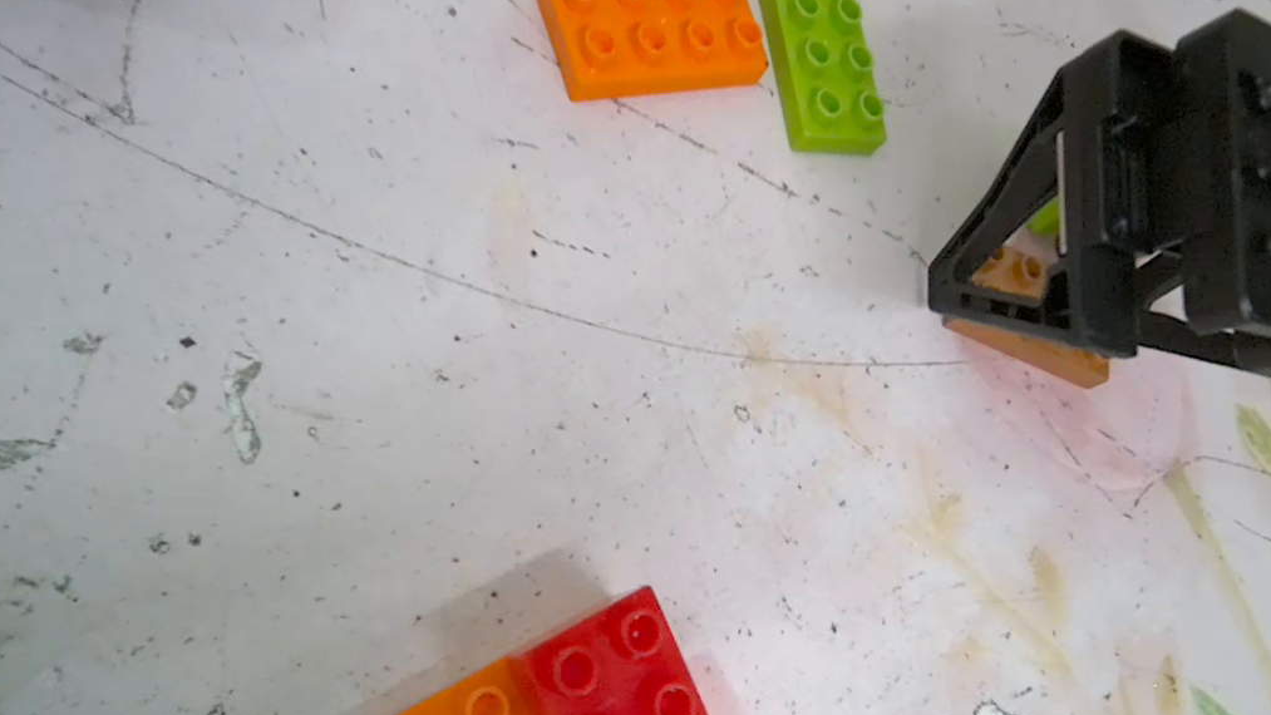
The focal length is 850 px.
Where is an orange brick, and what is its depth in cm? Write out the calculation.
Position in the image: (644, 31)
Edge pixels: (550, 38), (754, 18)
Span in the image = √((754 - 550)² + (38 - 18)²) = 205 px
Physical span ≈ 6.2 cm
Distance = focal length × physical span / span in the image = 850 × 6.2 / 205 = 25.7 cm
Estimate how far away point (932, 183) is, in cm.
29.0
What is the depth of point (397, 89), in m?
0.218
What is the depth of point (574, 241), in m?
0.230
